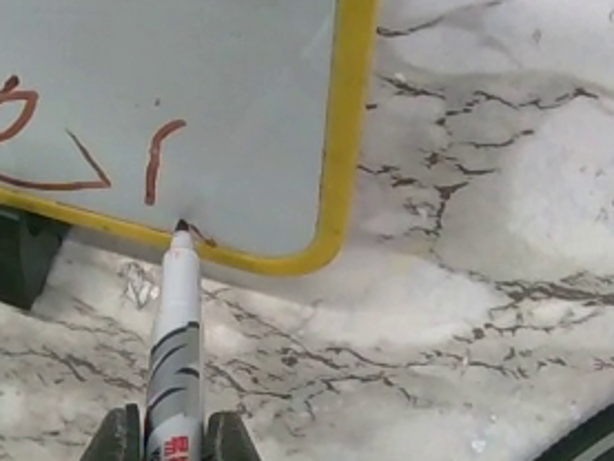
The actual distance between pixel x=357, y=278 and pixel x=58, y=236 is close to 7.5 centimeters.
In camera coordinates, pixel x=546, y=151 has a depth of 21.6 centimeters.
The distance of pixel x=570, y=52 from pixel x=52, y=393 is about 15.3 centimeters.
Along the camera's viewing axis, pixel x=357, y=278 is 21.3 centimeters out.
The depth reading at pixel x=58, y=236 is 21.4 centimeters.
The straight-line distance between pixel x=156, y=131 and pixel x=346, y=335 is 7.1 centimeters.
